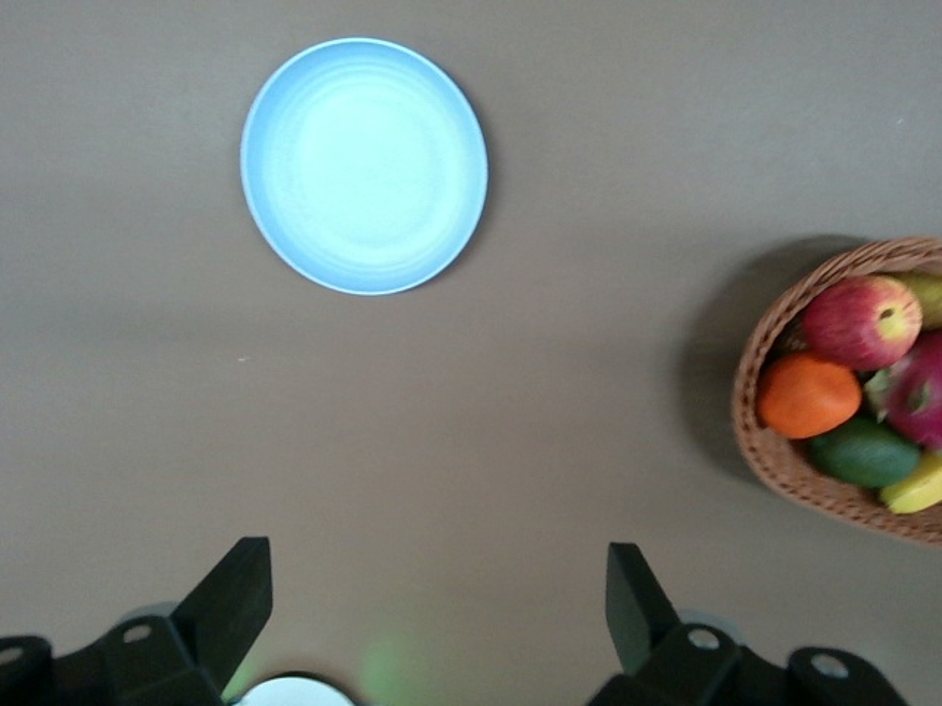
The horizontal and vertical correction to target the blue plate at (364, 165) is 8.3 cm to the left and 19.6 cm up.
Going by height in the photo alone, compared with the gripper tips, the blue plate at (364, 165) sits higher.
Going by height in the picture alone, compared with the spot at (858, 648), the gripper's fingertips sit higher.
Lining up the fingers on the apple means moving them 28.7 cm to the right and 6.9 cm up.
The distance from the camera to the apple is 40.7 cm.
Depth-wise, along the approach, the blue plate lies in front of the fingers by 32.9 cm.
